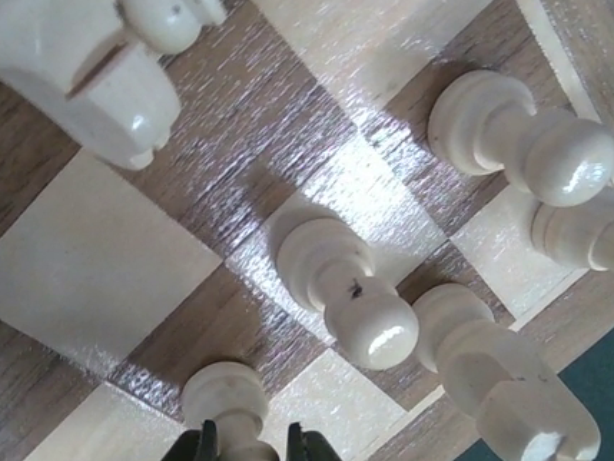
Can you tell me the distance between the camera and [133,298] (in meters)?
0.090

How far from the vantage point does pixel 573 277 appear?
12.3 centimetres

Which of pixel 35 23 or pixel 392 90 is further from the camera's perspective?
pixel 392 90

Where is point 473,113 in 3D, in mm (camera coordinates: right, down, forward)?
(24, -17, 88)

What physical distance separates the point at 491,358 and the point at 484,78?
0.045 meters

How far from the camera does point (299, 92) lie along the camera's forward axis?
0.085 metres

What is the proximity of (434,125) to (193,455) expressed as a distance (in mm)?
63

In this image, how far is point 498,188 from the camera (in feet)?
0.349

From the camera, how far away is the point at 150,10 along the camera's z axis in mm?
64

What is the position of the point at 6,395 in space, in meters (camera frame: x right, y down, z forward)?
(-0.051, 0.028, 0.090)

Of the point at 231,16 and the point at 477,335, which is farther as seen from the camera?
the point at 477,335

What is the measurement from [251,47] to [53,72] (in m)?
0.030

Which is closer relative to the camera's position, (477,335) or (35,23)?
(35,23)

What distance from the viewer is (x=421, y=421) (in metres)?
0.128

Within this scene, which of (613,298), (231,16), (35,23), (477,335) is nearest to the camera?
(35,23)

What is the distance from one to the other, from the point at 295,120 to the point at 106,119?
0.032 metres

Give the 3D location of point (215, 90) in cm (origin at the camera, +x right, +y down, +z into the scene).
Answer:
(-1.3, -2.0, 8.1)

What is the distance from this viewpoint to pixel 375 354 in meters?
0.077

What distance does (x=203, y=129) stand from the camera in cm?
8.3

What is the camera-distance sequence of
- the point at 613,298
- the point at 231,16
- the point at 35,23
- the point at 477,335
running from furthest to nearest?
the point at 613,298, the point at 477,335, the point at 231,16, the point at 35,23

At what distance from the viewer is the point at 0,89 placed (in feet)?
0.232

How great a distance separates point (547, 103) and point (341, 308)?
0.054 m

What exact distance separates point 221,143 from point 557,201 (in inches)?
1.86
